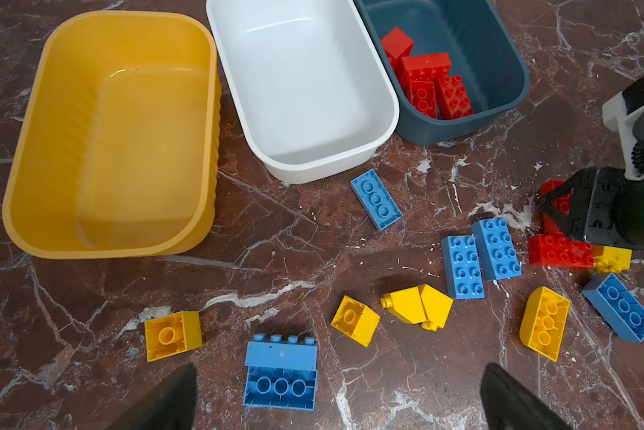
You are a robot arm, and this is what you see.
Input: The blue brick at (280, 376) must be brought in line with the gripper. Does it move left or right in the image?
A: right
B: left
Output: A
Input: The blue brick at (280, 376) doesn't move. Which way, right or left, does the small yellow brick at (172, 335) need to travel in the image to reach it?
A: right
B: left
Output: A
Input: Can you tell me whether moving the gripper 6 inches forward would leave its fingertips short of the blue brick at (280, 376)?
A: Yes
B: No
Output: B
